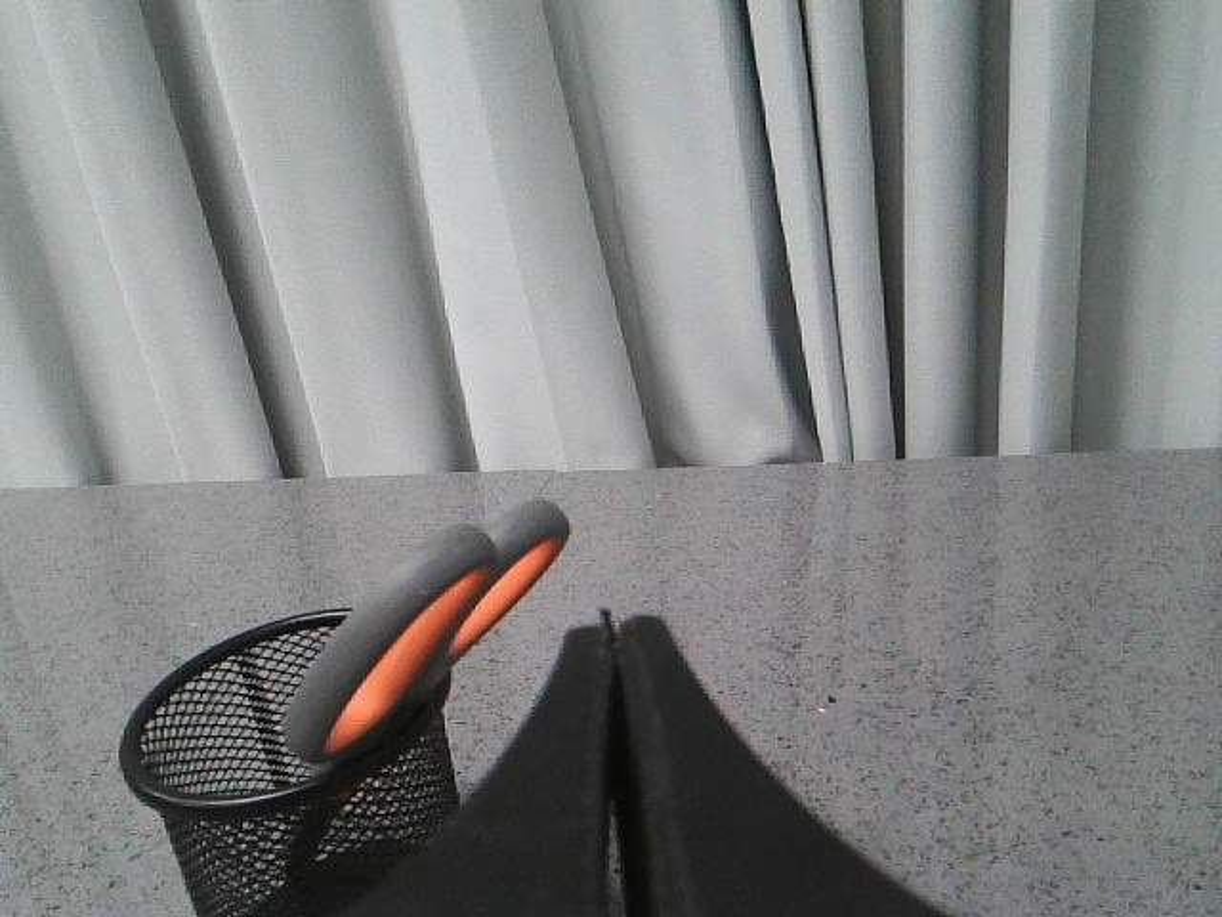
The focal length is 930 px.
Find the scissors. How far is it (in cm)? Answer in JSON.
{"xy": [405, 635], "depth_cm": 18.6}
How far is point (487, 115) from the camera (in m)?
0.581
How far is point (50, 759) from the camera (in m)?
0.408
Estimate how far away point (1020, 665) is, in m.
0.395
